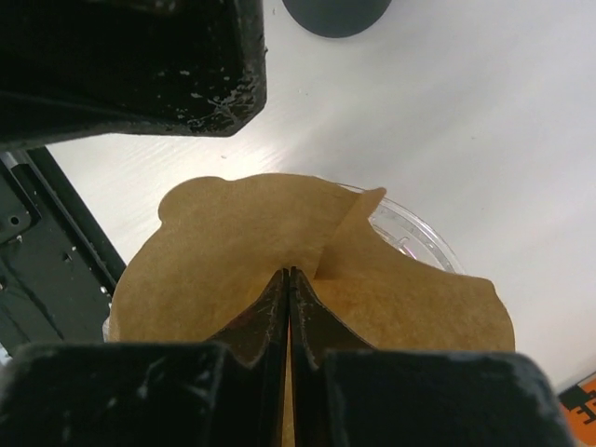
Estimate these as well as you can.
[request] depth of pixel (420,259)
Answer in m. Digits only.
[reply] 0.320
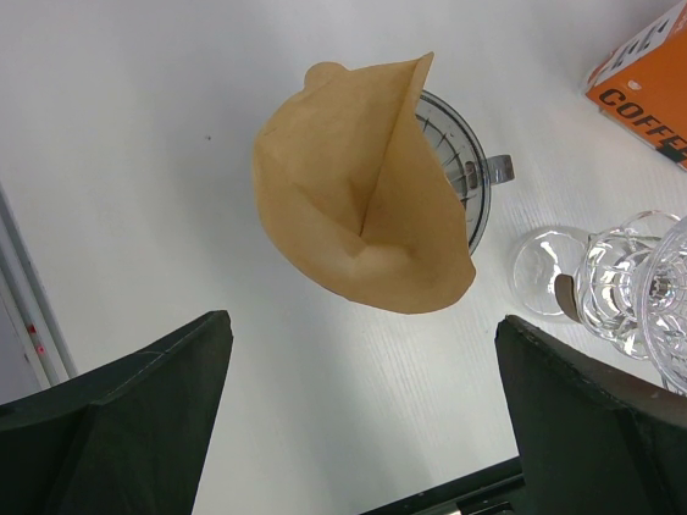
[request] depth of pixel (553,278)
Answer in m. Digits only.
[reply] 0.441
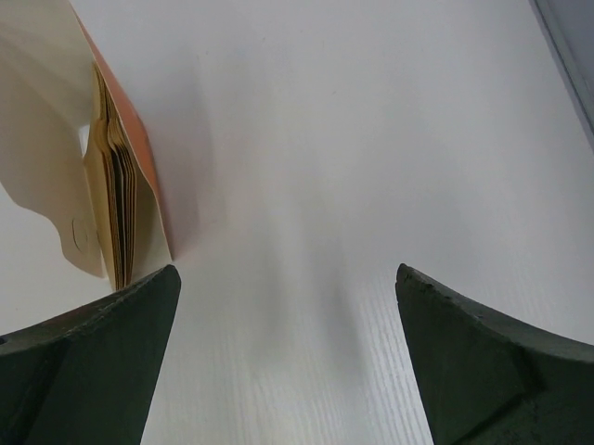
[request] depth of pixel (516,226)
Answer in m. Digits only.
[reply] 0.261
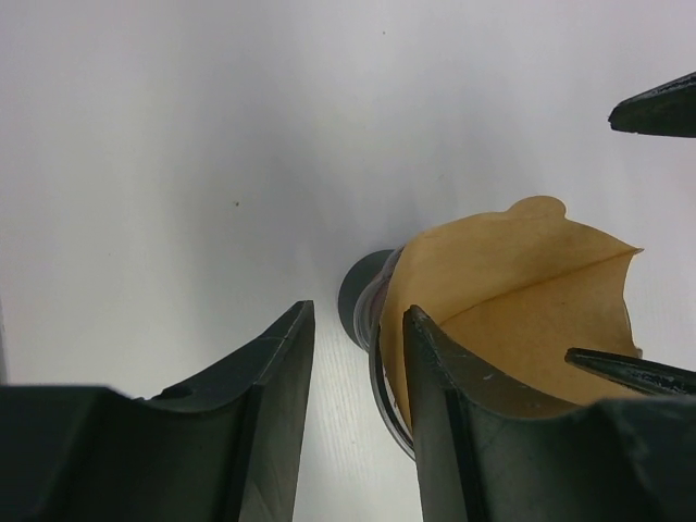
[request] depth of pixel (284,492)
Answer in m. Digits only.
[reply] 0.096
